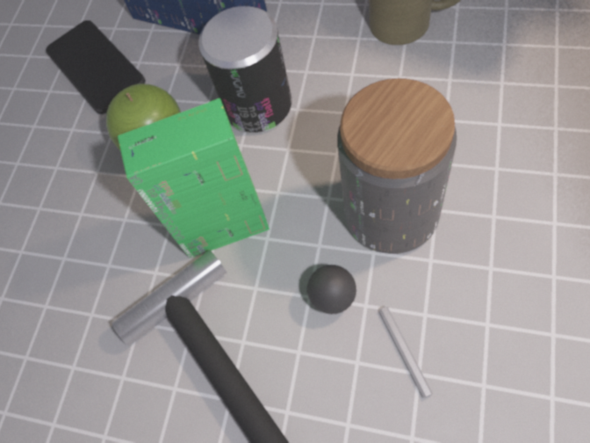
I need to know which is nearer the camera, the ball at (331, 289) or the phone at (93, 65).
=> That would be the ball.
Find the depth of point (589, 207). Measure in metres.
=> It's 0.516 m away.
Identify the one closer to the camera: point (385, 5) or point (133, 10).
=> Point (385, 5), it seems.
Can you tell how far the can at (247, 68) is from the camera in metres?
=> 0.505 m from the camera.
How far does the camera sit from point (320, 424) in metres?
=> Depth: 0.465 m.
Tell me the depth offset from point (519, 316) to point (480, 134). Measure in metres.
=> 0.080 m, approximately.
Under 0.2 m from the camera, point (190, 314)?
=> no
So how far is point (320, 424) from point (589, 207) in metres?
=> ~0.303 m
